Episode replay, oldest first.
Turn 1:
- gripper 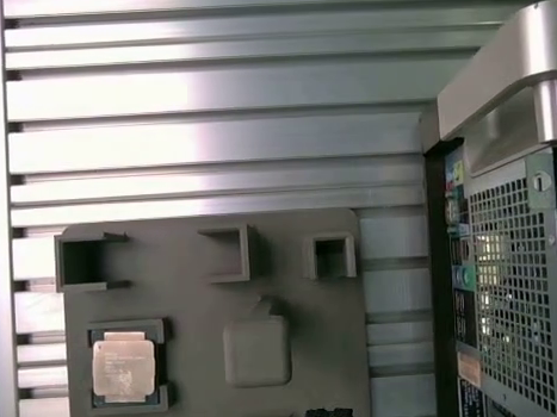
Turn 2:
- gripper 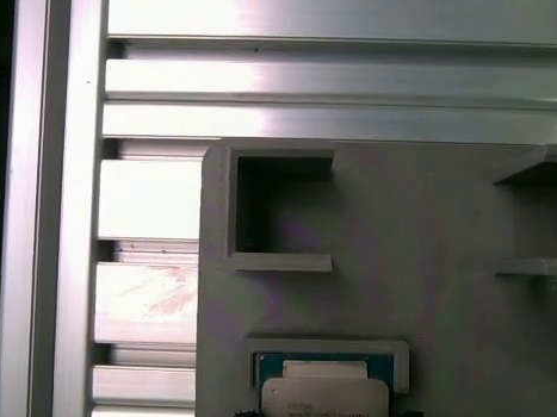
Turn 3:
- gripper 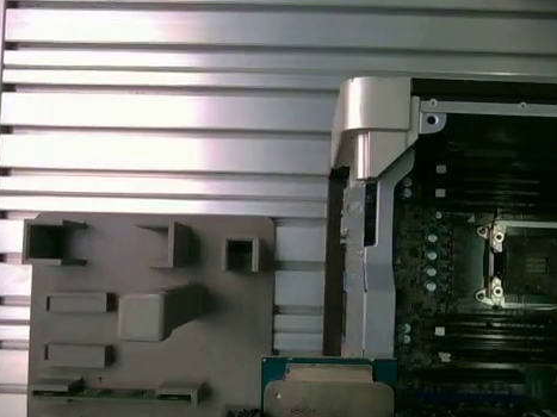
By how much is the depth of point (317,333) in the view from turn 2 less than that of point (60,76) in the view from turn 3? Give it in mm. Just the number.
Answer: 290
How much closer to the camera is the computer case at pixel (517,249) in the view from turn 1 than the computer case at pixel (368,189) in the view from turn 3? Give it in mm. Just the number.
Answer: 42
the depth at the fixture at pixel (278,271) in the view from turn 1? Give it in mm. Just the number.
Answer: 346
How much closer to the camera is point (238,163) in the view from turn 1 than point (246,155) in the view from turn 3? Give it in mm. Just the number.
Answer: 79
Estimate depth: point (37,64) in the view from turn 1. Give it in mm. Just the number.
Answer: 373
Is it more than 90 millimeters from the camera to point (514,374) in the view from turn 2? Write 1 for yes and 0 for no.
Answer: 1
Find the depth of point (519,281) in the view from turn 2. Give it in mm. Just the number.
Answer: 166
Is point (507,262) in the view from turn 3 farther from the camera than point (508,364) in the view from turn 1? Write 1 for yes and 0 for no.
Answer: 1
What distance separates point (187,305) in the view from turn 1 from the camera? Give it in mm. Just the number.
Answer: 344
